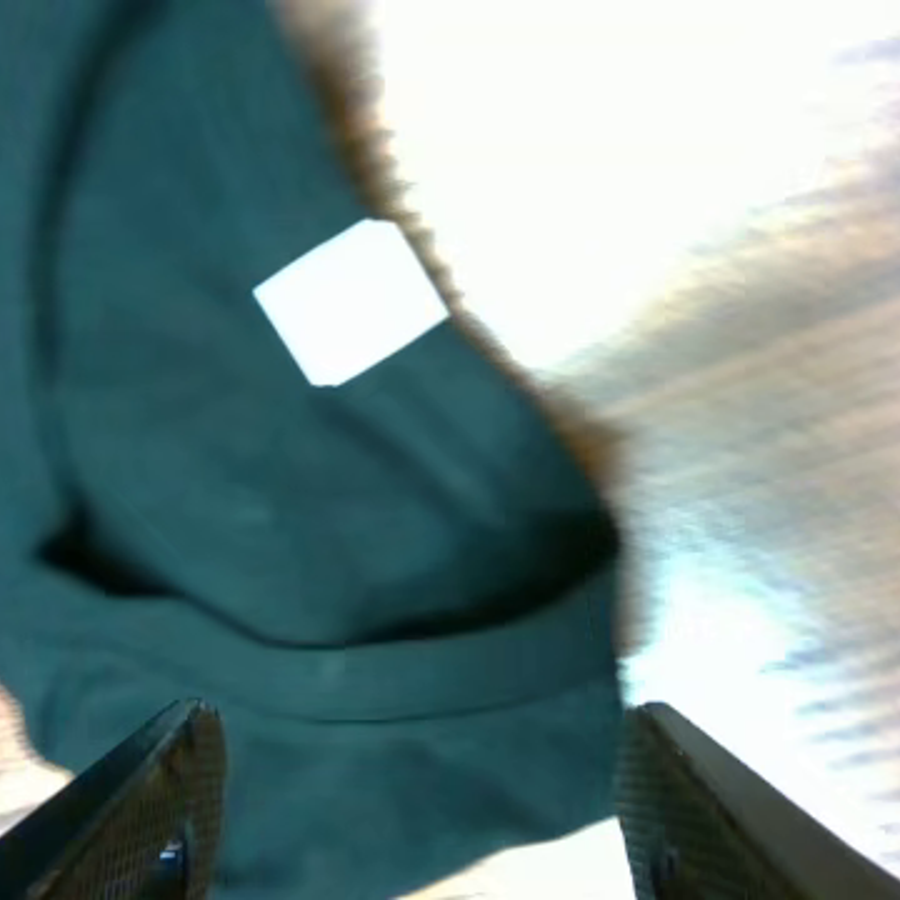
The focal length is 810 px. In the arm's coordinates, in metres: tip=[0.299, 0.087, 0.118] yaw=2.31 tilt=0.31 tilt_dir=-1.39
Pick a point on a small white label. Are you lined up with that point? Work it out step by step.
Small white label: at (351, 301)
Going straight down, the gripper lands at: (543, 466)
Gap right in the picture ≈ -0.051 m
Gap up in the picture ≈ 0.039 m
Picture right, in the arm's axes = (cos(yaw), sin(yaw)) = (cos(2.31), sin(2.31)) = (-0.674, 0.739)
Picture up, in the arm's axes = (-sin(yaw), cos(yaw)) = (-0.739, -0.674)
Move = gap right × picture right + gap up × picture up = -0.051 × (-0.674, 0.739) + 0.039 × (-0.739, -0.674) = (0.006, -0.064) m
Goal = tip + move = (0.299, 0.087) + (0.006, -0.064) = (0.305, 0.023) m
Length of the move = √(0.006² + (-0.064)²) = 0.064 m
Lined up (within 0.02 m)? 0.064 ≥ 0.02, so no
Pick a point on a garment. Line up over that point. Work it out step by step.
Garment: at (21, 188)
Going straight down, the gripper lands at: (543, 466)
Gap right in the picture ≈ -0.154 m
Gap up in the picture ≈ 0.069 m
Picture right, in the arm's axes = (cos(yaw), sin(yaw)) = (cos(2.31), sin(2.31)) = (-0.674, 0.739)
Picture up, in the arm's axes = (-sin(yaw), cos(yaw)) = (-0.739, -0.674)
Move = gap right × picture right + gap up × picture up = -0.154 × (-0.674, 0.739) + 0.069 × (-0.739, -0.674) = (0.053, -0.160) m
Goal = tip + move = (0.299, 0.087) + (0.053, -0.160) = (0.352, -0.073) m
Length of the move = √(0.053² + (-0.160)²) = 0.169 m
Lined up to begin with (within 0.02 m)? 0.169 ≥ 0.02, so no
